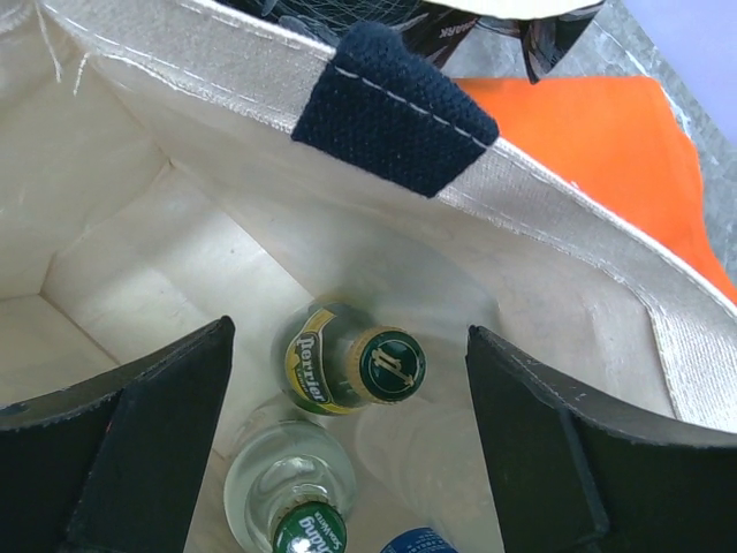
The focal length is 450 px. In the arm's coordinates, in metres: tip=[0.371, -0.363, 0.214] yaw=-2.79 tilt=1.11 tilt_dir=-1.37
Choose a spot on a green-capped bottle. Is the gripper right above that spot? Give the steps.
Green-capped bottle: pixel (372, 354)
Going straight down, the gripper lands at: (316, 344)
Error right in the image ≈ 0.011 m
Error up in the image ≈ -0.006 m
Image right, in the arm's axes = (cos(yaw), sin(yaw)) = (cos(-2.79), sin(-2.79)) = (-0.939, -0.344)
Image up, in the arm's axes = (-sin(yaw), cos(yaw)) = (0.344, -0.939)
Move = error right * image right + error up * image up = 0.011 * (-0.939, -0.344) + (-0.006) * (0.344, -0.939) = (-0.012, 0.002) m
Target = tip + move = (0.371, -0.363) + (-0.012, 0.002) = (0.359, -0.361) m
Length of the move = sqrt((-0.012)^2 + 0.002^2) = 0.012 m
Lined up (within 0.02 m)? 0.012 < 0.02, so yes
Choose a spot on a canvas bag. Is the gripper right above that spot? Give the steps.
Canvas bag: pixel (165, 207)
Going straight down, the gripper lands at: (316, 344)
Error right in the image ≈ -0.090 m
Error up in the image ≈ 0.098 m
Image right, in the arm's axes = (cos(yaw), sin(yaw)) = (cos(-2.79), sin(-2.79)) = (-0.939, -0.344)
Image up, in the arm's axes = (-sin(yaw), cos(yaw)) = (0.344, -0.939)
Move = error right * image right + error up * image up = -0.090 * (-0.939, -0.344) + 0.098 * (0.344, -0.939) = (0.118, -0.061) m
Target = tip + move = (0.371, -0.363) + (0.118, -0.061) = (0.489, -0.424) m
Length of the move = sqrt(0.118^2 + (-0.061)^2) = 0.133 m
Lined up (within 0.02 m)? 0.133 >= 0.02, so no
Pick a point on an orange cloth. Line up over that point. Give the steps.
Orange cloth: pixel (607, 133)
Going straight down, the gripper lands at: (316, 344)
Error right in the image ≈ 0.274 m
Error up in the image ≈ 0.201 m
Image right, in the arm's axes = (cos(yaw), sin(yaw)) = (cos(-2.79), sin(-2.79)) = (-0.939, -0.344)
Image up, in the arm's axes = (-sin(yaw), cos(yaw)) = (0.344, -0.939)
Move = error right * image right + error up * image up = 0.274 * (-0.939, -0.344) + 0.201 * (0.344, -0.939) = (-0.188, -0.283) m
Target = tip + move = (0.371, -0.363) + (-0.188, -0.283) = (0.183, -0.646) m
Length of the move = sqrt((-0.188)^2 + (-0.283)^2) = 0.340 m
Lined up before the move (within 0.02 m)? 0.340 >= 0.02, so no
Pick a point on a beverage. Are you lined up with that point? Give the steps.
Beverage: pixel (290, 480)
Going straight down, the gripper lands at: (316, 344)
Error right in the image ≈ -0.010 m
Error up in the image ≈ -0.058 m
Image right, in the arm's axes = (cos(yaw), sin(yaw)) = (cos(-2.79), sin(-2.79)) = (-0.939, -0.344)
Image up, in the arm's axes = (-sin(yaw), cos(yaw)) = (0.344, -0.939)
Move = error right * image right + error up * image up = -0.010 * (-0.939, -0.344) + (-0.058) * (0.344, -0.939) = (-0.011, 0.058) m
Target = tip + move = (0.371, -0.363) + (-0.011, 0.058) = (0.360, -0.305) m
Length of the move = sqrt((-0.011)^2 + 0.058^2) = 0.059 m
Lined up (within 0.02 m)? 0.059 >= 0.02, so no
